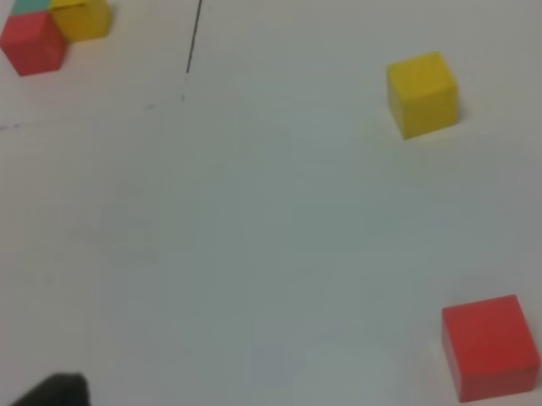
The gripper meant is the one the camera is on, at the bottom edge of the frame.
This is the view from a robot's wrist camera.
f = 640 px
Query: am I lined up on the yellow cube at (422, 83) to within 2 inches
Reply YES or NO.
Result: NO.
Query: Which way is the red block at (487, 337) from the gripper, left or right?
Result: Right.
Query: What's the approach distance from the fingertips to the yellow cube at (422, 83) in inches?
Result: 12.7 inches.
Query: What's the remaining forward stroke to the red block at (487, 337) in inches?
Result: 6.5 inches.
